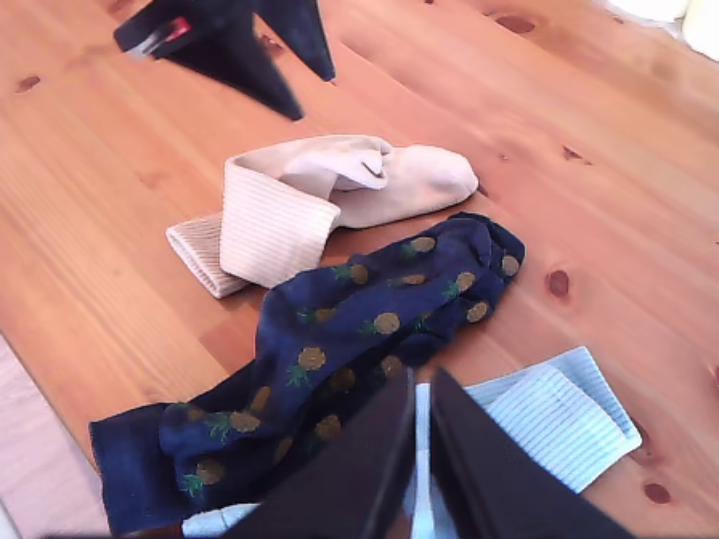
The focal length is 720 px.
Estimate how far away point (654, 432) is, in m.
0.428
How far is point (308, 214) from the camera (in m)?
0.471
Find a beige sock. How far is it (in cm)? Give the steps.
Position in the image: (294, 190)
Edge pixels: (179, 255), (421, 146)
Apparent size = √((421 − 179)² + (255 − 146)²) = 265 px
Actual size ≈ 18.7 cm
Depth = focal length × actual size ÷ apparent size = 720 × 18.7 ÷ 265 = 50.8 cm
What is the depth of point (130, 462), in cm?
35.5
